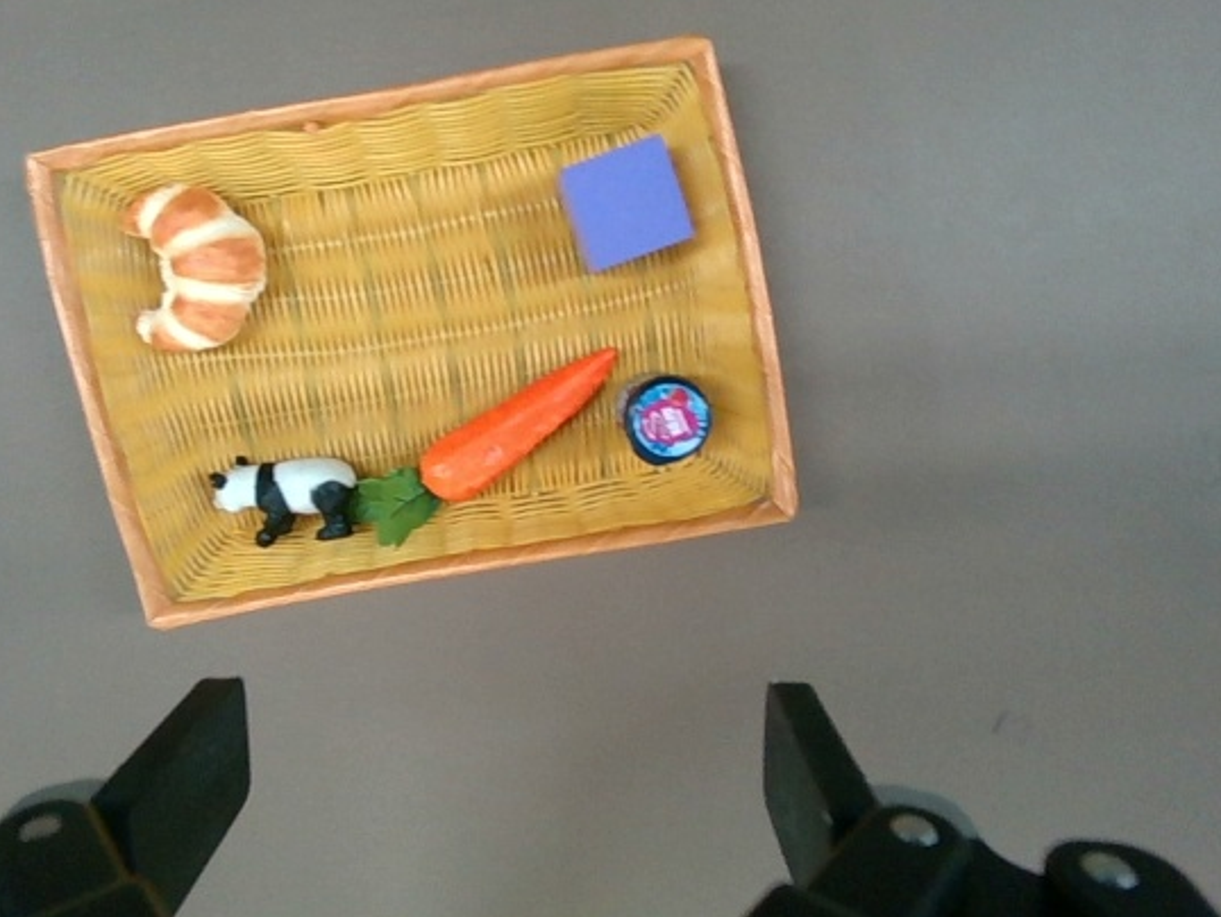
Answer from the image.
right or left: where does the croissant have to go to get to the basket seen at 430,284? right
Is the basket seen at 430,284 less than 0.2 m in width? no
